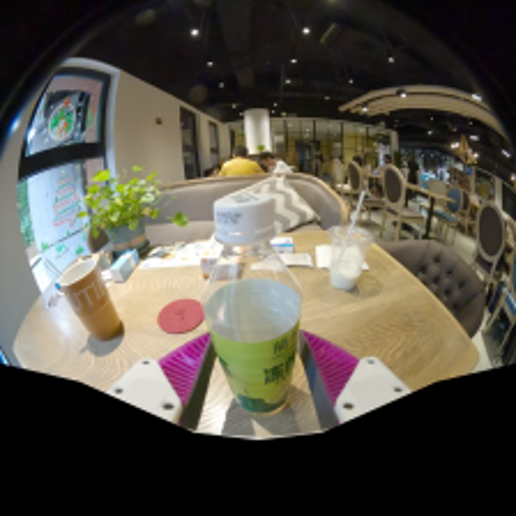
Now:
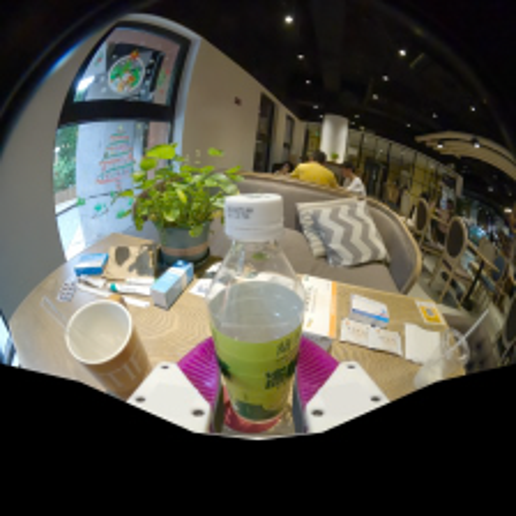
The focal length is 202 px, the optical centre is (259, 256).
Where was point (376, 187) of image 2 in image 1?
[312, 166]
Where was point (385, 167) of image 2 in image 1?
[317, 144]
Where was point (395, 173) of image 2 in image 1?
[327, 148]
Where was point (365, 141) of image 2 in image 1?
[289, 126]
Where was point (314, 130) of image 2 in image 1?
[238, 128]
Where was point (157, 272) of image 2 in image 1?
[113, 262]
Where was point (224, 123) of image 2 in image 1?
[150, 144]
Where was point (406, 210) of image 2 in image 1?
[341, 177]
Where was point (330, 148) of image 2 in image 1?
[255, 141]
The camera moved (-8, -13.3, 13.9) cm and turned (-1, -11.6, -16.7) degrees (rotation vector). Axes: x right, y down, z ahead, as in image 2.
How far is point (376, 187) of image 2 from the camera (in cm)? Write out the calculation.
Match in image 1: (312, 166)
Lens distortion: too large to triangulate
Depth by eye: about 503.5 cm
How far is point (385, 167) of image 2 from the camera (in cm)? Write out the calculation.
Match in image 1: (317, 144)
Lens distortion: too large to triangulate
Depth by eye: about 465.9 cm
